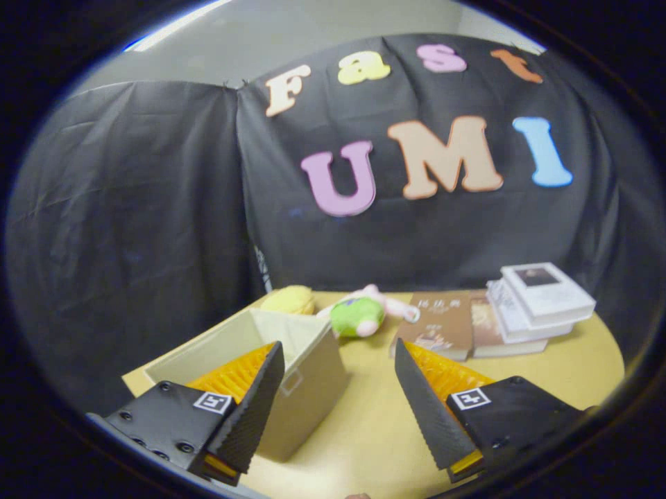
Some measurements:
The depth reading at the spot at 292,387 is 22.9 centimeters.
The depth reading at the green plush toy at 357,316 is 49.0 centimeters.
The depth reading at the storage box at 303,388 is 25.0 centimeters.
